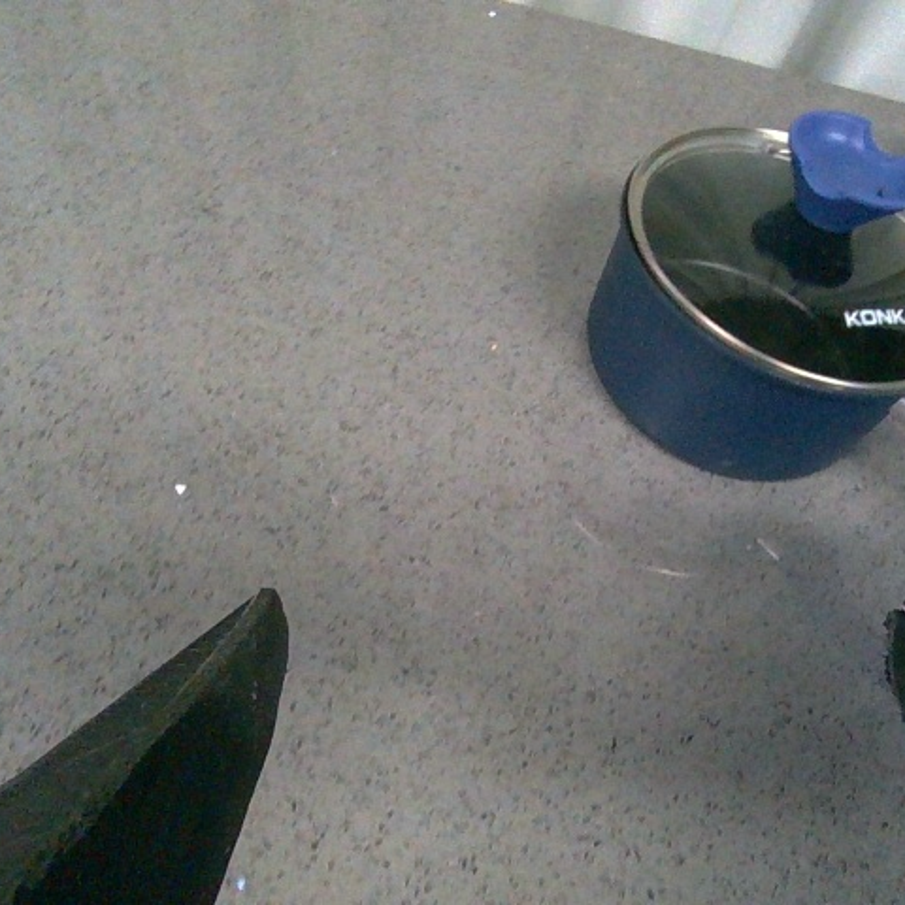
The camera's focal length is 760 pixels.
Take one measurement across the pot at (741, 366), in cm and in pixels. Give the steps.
Physical span: about 12.8 cm
Edges: (849, 449), (878, 151)
Apparent span = sqrt((878 - 849)^2 + (449 - 151)^2) = 299 px
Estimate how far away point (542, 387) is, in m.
0.37
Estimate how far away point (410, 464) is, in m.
0.33
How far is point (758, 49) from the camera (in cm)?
61.0
